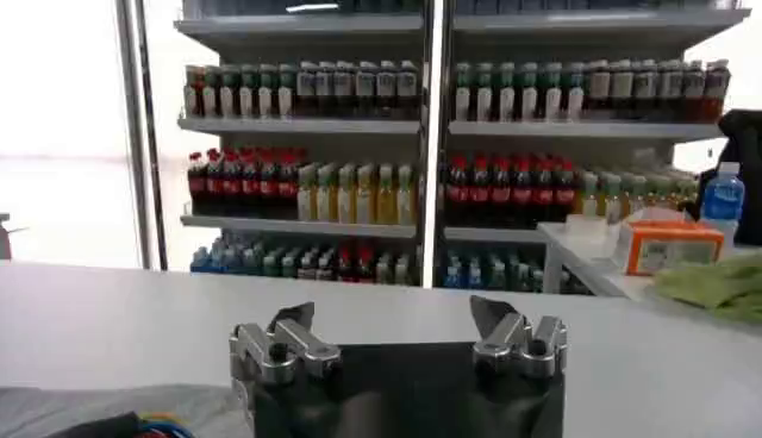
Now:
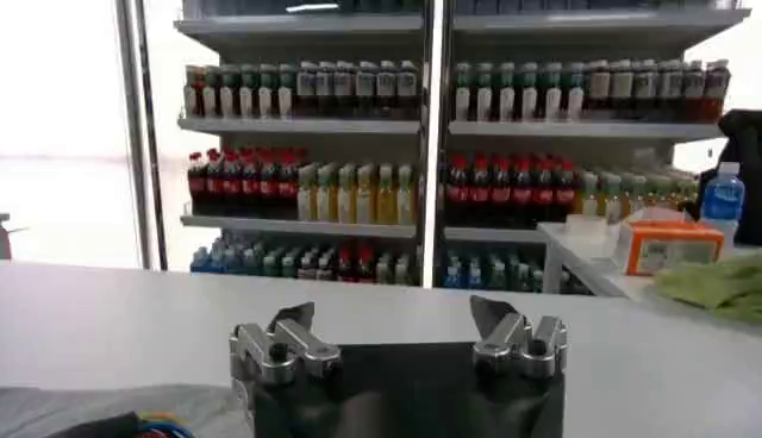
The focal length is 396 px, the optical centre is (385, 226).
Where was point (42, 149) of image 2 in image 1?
[42, 145]
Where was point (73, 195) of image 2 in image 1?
[70, 193]
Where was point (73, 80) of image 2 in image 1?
[78, 79]
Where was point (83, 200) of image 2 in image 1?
[80, 198]
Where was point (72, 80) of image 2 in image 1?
[77, 79]
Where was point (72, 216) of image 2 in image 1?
[67, 213]
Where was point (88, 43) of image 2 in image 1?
[96, 44]
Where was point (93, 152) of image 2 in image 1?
[93, 152]
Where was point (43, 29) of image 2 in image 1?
[52, 28]
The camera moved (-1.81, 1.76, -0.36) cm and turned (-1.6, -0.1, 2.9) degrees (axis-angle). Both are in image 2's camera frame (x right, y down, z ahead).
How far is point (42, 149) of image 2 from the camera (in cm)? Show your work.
Same point in image 1: (42, 145)
Lens distortion: small
With the camera's turn undone = (42, 145) rotated by (1.6, 0.1, -2.9) degrees = (37, 151)
Shift in x = 37 − 42 = -5 px, too small to triangulate
Depth by eye ≈ 219.6 cm
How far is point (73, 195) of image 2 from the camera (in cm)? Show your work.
Same point in image 1: (70, 193)
Lens distortion: small
With the camera's turn undone = (70, 193) rotated by (1.6, 0.1, -2.9) degrees = (69, 198)
Shift in x = 69 − 73 = -4 px, too small to triangulate
Depth by eye ≈ 226.7 cm
